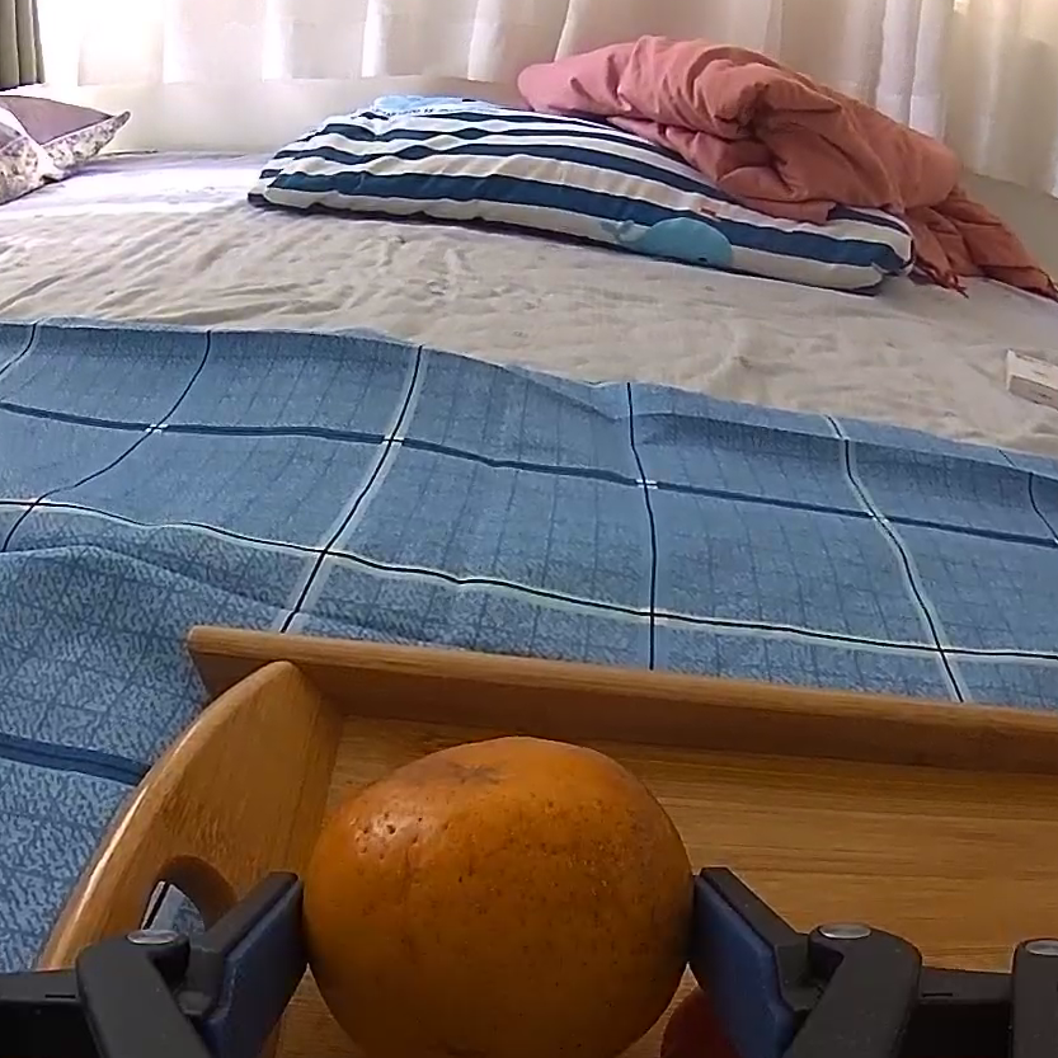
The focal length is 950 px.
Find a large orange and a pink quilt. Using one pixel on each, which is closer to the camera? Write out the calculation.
Large orange: at (497, 915), depth ≈ 12.5 cm
Pink quilt: at (776, 133), depth ≈ 85.5 cm
Compare the depths: 12.5 < 85.5
Closer: large orange
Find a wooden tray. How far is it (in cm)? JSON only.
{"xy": [954, 838], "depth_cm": 23.8}
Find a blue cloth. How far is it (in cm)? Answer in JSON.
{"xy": [128, 572], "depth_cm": 28.1}
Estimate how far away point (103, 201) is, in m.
0.992
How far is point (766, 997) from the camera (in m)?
0.101
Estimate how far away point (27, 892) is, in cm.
19.5
